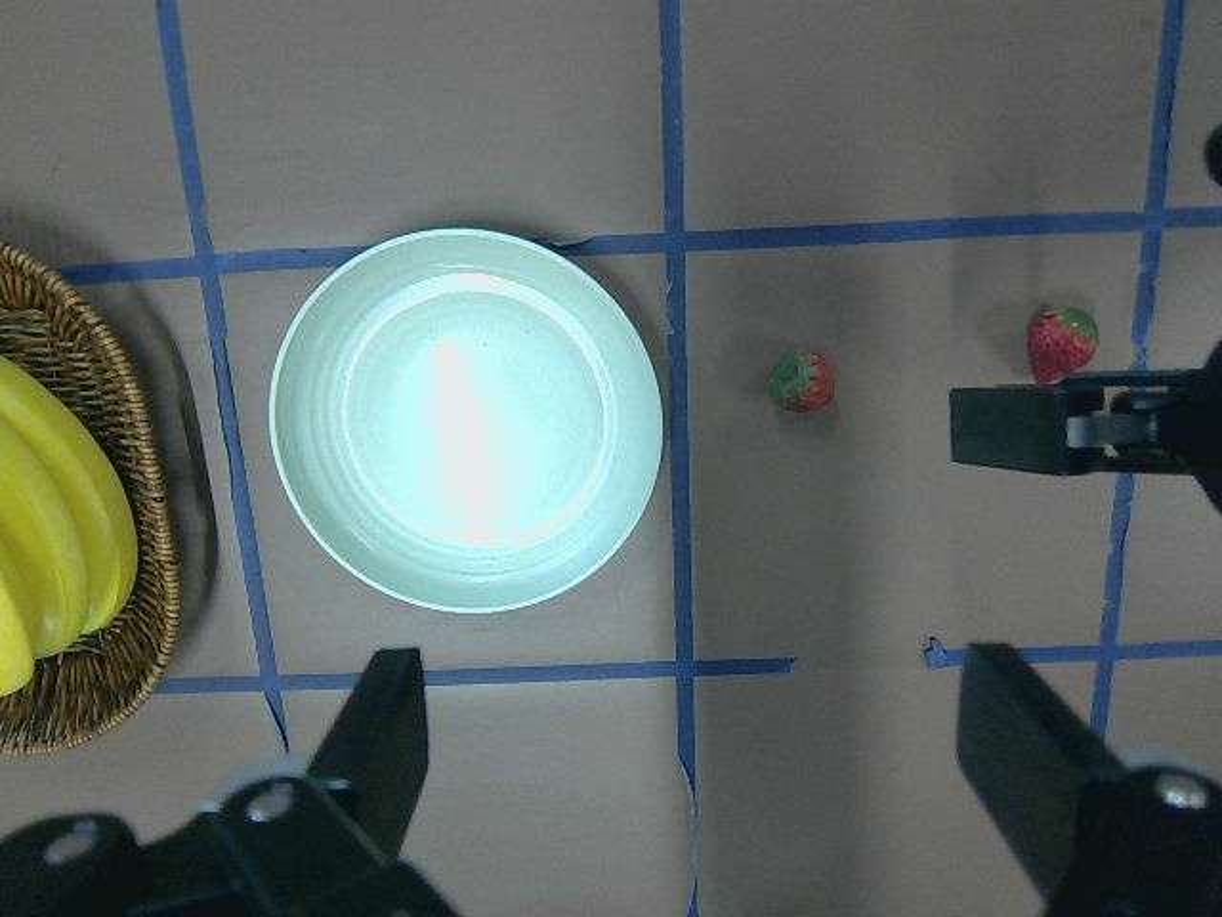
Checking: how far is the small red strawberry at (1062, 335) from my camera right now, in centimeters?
43.4

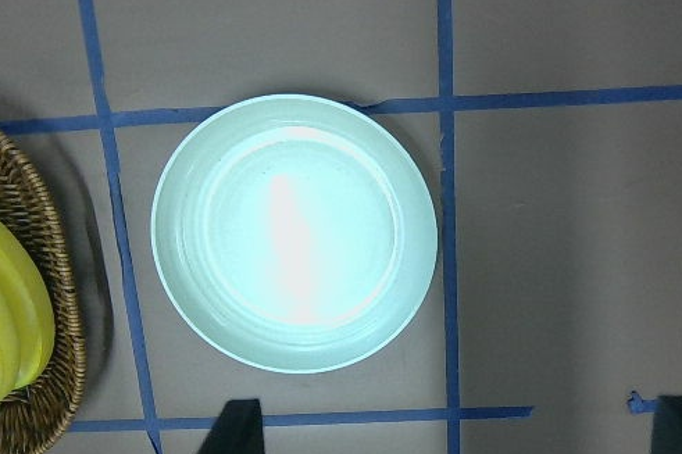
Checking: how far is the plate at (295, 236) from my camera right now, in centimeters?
46.7

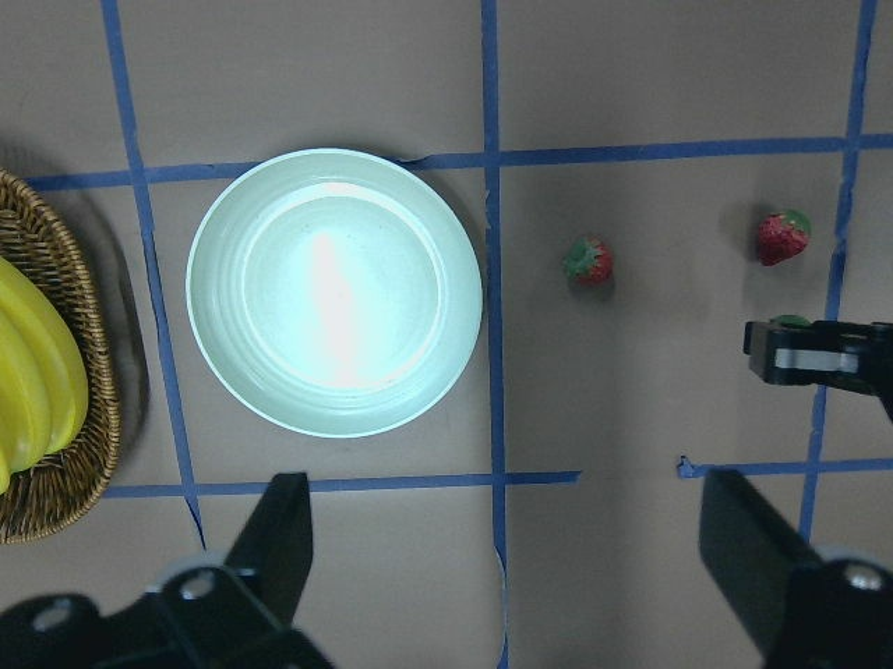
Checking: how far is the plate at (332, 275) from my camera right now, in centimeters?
44.9

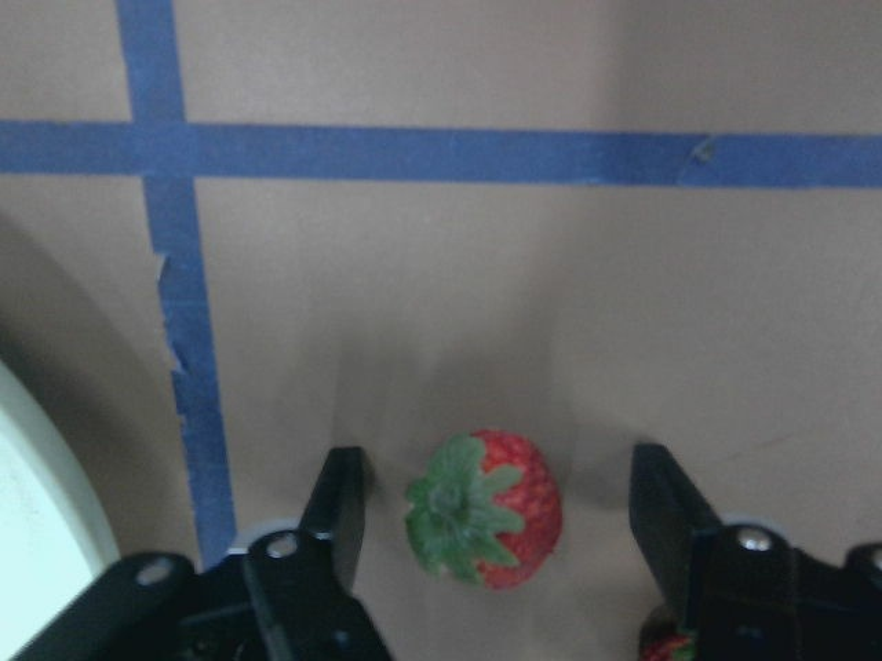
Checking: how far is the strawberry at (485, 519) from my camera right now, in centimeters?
11.9

